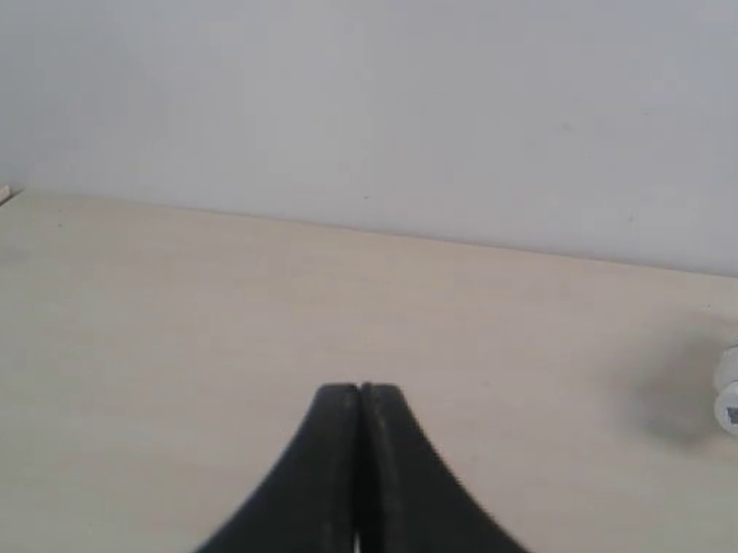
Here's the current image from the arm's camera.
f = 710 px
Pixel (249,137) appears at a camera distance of 654 millimetres.
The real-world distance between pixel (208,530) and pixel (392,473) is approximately 312 millimetres.
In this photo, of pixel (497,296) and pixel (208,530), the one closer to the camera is pixel (208,530).
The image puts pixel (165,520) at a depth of 374 millimetres.
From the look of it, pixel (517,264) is 661 millimetres from the camera.
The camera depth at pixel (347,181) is 668 millimetres.
